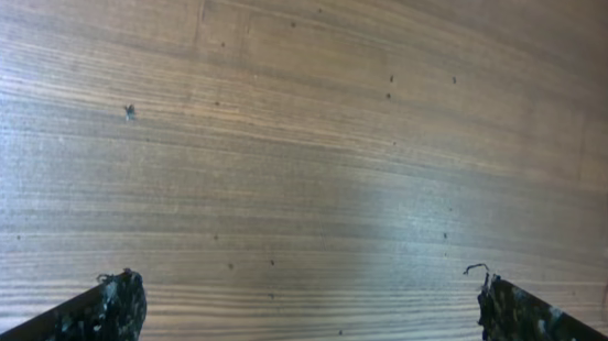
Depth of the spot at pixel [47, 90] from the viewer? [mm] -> 246 millimetres
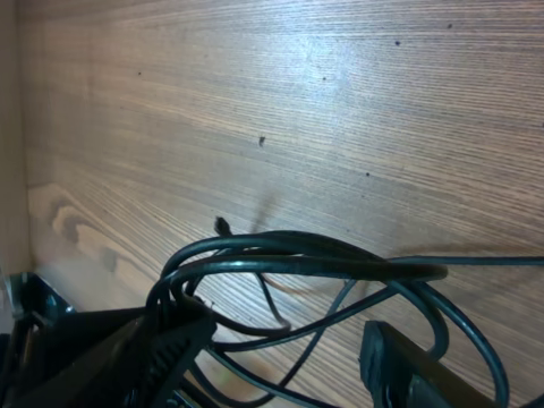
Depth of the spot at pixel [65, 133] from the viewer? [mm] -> 608 millimetres
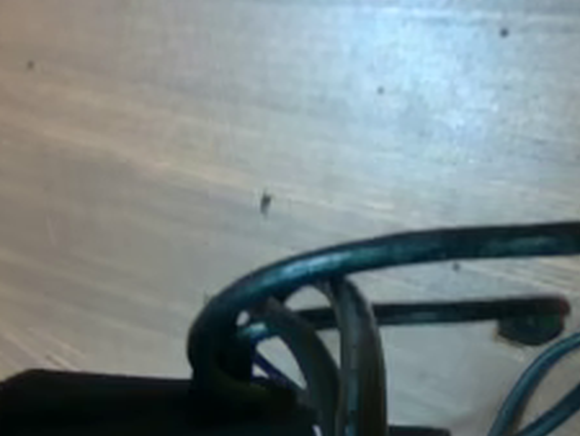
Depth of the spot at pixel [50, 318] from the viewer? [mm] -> 549 millimetres
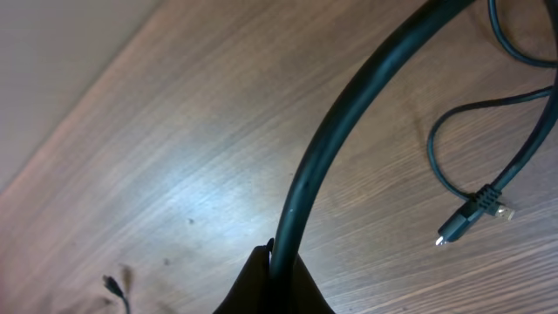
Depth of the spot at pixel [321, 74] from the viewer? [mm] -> 339 millimetres
